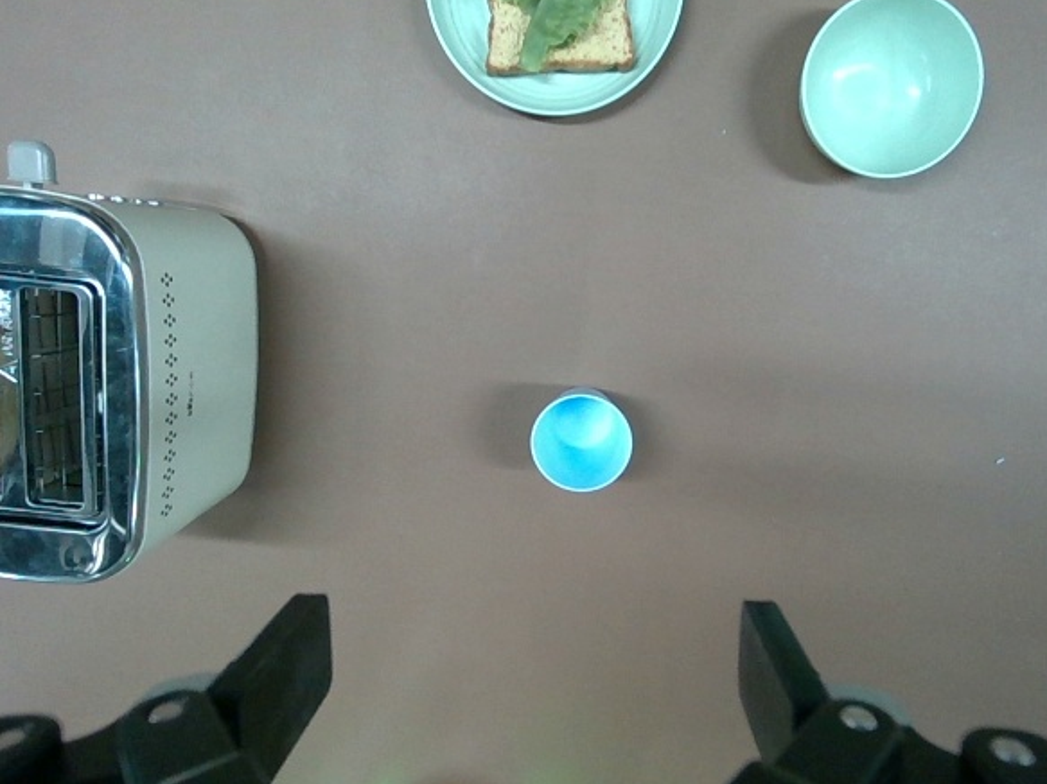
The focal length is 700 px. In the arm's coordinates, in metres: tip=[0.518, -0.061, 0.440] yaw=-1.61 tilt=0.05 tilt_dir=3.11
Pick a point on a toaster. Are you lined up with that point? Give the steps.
Toaster: pixel (126, 291)
Spot straight below the gripper: (568, 375)
Error right in the picture ≈ -0.264 m
Error up in the picture ≈ 0.082 m
Picture right, in the arm's axes = (cos(yaw), sin(yaw)) = (cos(-1.61), sin(-1.61)) = (-0.039, -0.999)
Picture up, in the arm's axes = (-sin(yaw), cos(yaw)) = (0.999, -0.039)
Move = error right × picture right + error up × picture up = -0.264 × (-0.039, -0.999) + 0.082 × (0.999, -0.039) = (0.092, 0.261) m
Goal = tip + move = (0.518, -0.061) + (0.092, 0.261) = (0.610, 0.200) m
Length of the move = √(0.092² + 0.261²) = 0.277 m
Lined up (within 0.02 m)? 0.277 ≥ 0.02, so no
